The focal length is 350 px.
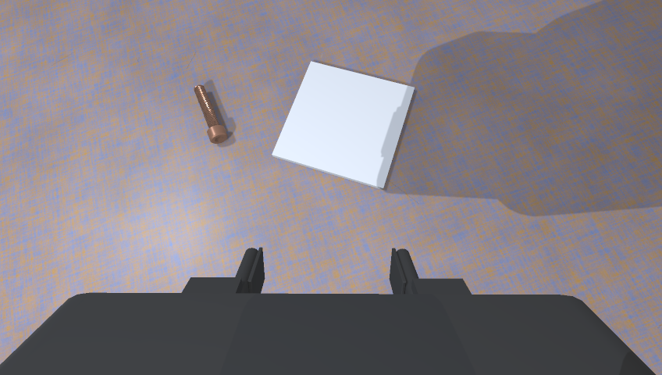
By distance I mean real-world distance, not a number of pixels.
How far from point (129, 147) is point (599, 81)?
339mm

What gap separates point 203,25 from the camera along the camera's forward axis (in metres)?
0.280

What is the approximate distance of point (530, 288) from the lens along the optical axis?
205mm

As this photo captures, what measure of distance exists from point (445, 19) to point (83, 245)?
1.006 ft

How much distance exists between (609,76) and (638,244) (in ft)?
0.391

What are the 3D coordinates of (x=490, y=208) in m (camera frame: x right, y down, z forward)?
(0.102, 0.013, 0.221)

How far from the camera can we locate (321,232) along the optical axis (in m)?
0.223

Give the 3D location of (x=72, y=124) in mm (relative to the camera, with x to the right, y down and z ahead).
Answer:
(-194, -47, 259)

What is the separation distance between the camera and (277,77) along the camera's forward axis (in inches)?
10.27

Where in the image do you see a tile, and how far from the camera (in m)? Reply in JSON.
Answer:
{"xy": [345, 124], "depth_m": 0.242}

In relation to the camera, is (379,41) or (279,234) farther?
(379,41)

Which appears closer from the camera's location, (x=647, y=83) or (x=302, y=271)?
(x=302, y=271)

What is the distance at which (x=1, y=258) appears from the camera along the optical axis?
0.758ft

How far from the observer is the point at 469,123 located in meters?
0.240

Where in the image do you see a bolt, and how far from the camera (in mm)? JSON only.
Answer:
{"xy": [210, 116], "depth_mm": 243}

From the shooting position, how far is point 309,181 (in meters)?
0.234

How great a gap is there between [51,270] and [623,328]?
0.352 meters

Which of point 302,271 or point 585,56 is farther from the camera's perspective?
point 585,56

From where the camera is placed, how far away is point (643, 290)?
7.93 inches
